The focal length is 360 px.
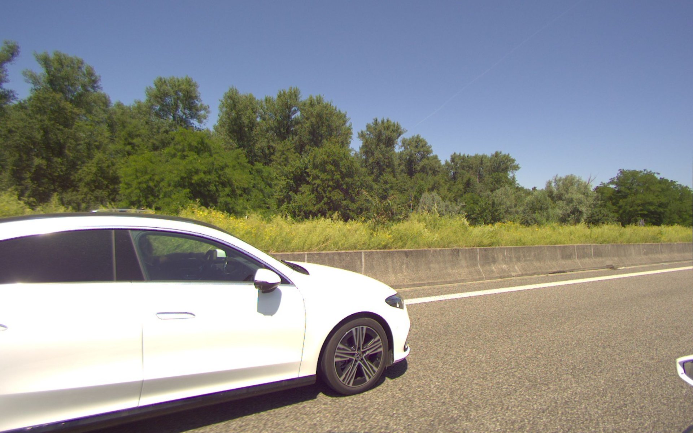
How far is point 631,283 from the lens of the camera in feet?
29.0

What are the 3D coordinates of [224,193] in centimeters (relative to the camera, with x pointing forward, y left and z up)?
(3450, 1207, 235)

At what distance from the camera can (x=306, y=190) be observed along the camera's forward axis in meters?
35.1

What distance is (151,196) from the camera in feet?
103

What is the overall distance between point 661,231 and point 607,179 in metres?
72.6

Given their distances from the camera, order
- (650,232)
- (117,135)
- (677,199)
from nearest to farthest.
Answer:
(650,232)
(117,135)
(677,199)

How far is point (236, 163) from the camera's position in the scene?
4708 cm

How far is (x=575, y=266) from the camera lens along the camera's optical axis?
38.9 ft

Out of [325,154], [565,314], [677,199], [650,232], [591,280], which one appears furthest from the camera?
[677,199]

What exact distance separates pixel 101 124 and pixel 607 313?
204 ft

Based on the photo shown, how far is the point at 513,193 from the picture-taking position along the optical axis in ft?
259

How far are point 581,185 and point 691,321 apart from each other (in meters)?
86.5

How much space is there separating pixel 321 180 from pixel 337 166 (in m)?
4.38

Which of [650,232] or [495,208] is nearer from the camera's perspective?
[650,232]

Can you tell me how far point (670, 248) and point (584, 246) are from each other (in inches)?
305

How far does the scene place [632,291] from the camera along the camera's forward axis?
7.73 m

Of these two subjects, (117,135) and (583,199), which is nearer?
(117,135)

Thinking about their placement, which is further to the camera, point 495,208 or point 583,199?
point 583,199

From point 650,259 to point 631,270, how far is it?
16.1ft

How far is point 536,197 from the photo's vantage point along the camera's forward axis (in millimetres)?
52130

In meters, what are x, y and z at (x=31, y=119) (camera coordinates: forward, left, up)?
(43.91, 39.23, 11.77)

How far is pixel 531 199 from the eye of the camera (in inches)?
2062

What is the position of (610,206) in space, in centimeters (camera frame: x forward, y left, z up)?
(7312, -5374, 252)
